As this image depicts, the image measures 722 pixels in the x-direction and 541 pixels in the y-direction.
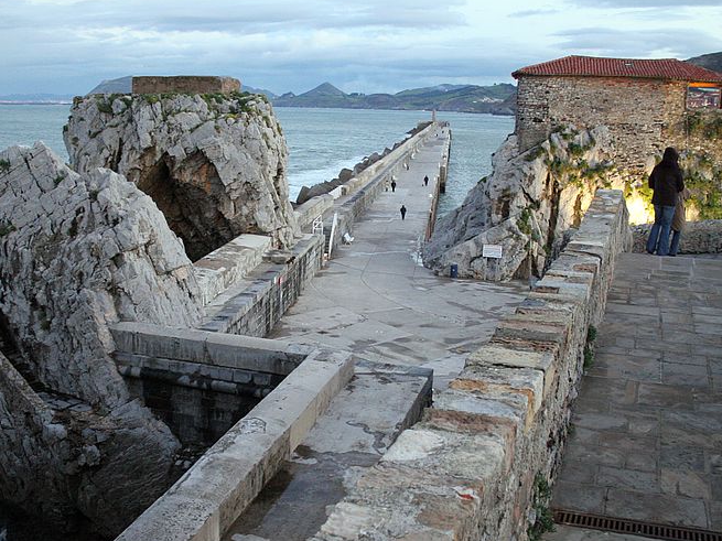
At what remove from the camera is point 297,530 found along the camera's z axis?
4.61 metres

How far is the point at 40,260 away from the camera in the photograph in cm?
898

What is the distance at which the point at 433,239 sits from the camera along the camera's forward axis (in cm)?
2263

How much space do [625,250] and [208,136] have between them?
721cm

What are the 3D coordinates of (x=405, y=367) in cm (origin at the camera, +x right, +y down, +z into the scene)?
(39, 87, 746)

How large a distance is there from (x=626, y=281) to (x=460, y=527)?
7.00 meters

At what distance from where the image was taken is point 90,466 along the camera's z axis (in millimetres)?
8278

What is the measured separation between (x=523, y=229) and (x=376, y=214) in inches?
312

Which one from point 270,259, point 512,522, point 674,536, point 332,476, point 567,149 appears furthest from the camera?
point 567,149

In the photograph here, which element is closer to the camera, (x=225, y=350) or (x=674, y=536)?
(x=674, y=536)

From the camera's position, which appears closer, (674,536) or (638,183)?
(674,536)

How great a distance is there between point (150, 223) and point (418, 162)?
4228 cm

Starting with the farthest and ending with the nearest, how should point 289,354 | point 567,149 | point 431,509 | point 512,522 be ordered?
point 567,149, point 289,354, point 512,522, point 431,509

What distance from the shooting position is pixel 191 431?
8.00 meters

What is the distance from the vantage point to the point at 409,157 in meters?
52.5

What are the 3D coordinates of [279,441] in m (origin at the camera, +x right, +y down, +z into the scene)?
(-0.52, 1.10, 5.30)

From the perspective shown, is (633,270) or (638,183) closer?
(633,270)

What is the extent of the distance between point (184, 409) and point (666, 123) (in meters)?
22.3

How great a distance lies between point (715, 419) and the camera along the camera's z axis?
567 centimetres

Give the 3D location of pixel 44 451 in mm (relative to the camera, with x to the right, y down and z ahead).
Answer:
(-3278, 1874, 8432)

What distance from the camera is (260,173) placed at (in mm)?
15010

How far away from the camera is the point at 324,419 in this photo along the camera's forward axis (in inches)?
245

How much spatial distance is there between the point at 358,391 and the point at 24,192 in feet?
16.5
